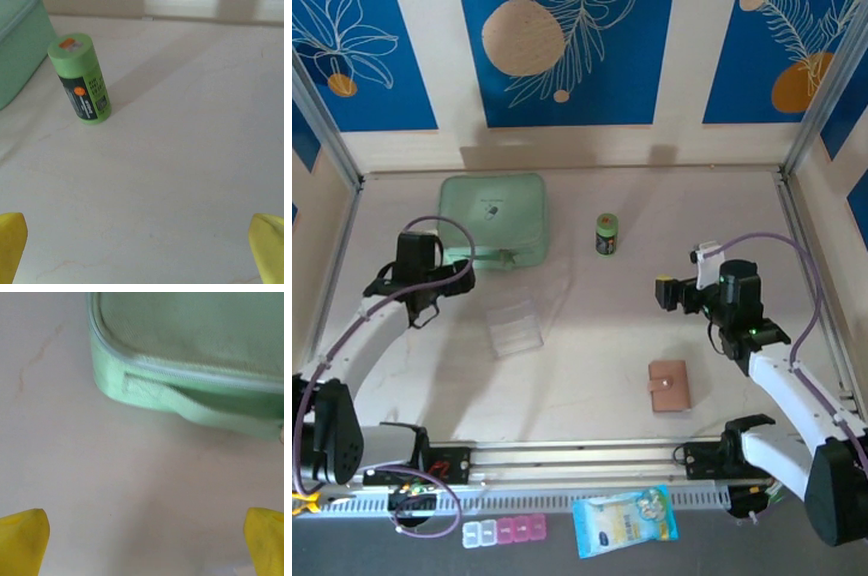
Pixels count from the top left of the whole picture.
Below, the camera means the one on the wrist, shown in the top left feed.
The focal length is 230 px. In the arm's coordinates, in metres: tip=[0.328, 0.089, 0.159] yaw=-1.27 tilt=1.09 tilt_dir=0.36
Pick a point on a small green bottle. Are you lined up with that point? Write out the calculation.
Small green bottle: pixel (81, 80)
Where the gripper would land if lowered straight down: (153, 270)
Gap right in the image ≈ -0.070 m
Gap up in the image ≈ 0.179 m
Image right, in the arm's axes = (cos(yaw), sin(yaw)) = (cos(-1.27), sin(-1.27)) = (0.296, -0.955)
Image up, in the arm's axes = (-sin(yaw), cos(yaw)) = (0.955, 0.296)
Move = gap right × image right + gap up × image up = -0.070 × (0.296, -0.955) + 0.179 × (0.955, 0.296) = (0.150, 0.120) m
Goal = tip + move = (0.328, 0.089) + (0.150, 0.120) = (0.478, 0.209) m
Length of the move = √(0.150² + 0.120²) = 0.192 m
Lined up (within 0.02 m)? 0.192 ≥ 0.02, so no
